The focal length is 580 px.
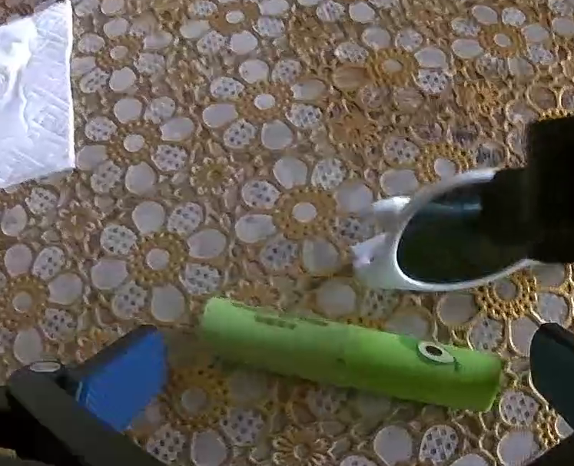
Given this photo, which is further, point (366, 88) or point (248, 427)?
point (366, 88)

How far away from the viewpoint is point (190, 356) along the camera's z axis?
0.535 feet

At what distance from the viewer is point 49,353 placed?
6.51 inches

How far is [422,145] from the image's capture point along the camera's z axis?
0.613ft

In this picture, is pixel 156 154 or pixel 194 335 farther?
pixel 156 154

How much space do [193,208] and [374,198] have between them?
0.189 feet

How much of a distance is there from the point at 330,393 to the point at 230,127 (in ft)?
0.310

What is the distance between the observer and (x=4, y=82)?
20.9cm

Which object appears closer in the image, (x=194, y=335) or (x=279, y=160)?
(x=194, y=335)

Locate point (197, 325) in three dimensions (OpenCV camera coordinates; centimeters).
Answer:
(-2.7, 2.7, 16.7)

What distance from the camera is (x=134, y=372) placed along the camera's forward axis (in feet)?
0.407

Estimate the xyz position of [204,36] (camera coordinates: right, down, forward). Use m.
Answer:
(-0.033, -0.076, 0.214)

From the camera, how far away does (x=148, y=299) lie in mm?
171

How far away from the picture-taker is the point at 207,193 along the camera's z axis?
185 mm

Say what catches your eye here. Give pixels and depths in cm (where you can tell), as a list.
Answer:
- green tube (346, 360): 14.6 cm
- sunglasses (432, 254)

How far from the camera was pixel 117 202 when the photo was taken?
186mm

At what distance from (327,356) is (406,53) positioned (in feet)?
0.391

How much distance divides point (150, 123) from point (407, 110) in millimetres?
90
